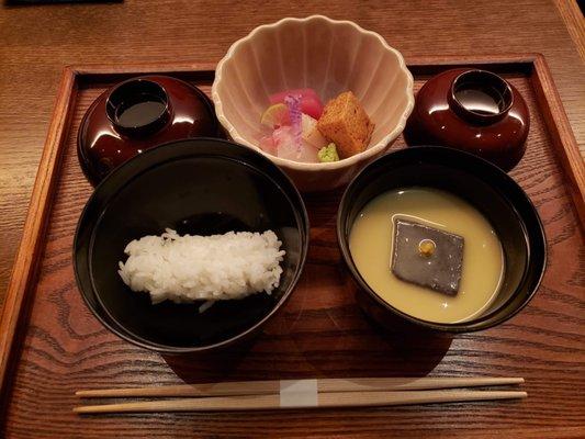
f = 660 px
Can you tell how far the chopsticks seen at [304, 394] is from the camera? Use cm.
Approx. 34.9 cm.
Can you tell how far the fried tofu piece is from the camera? Use cm.
Approx. 39.2 cm.
Can you tell how far point [158, 190] is from the camera? Use cm.
Approx. 38.4 cm.
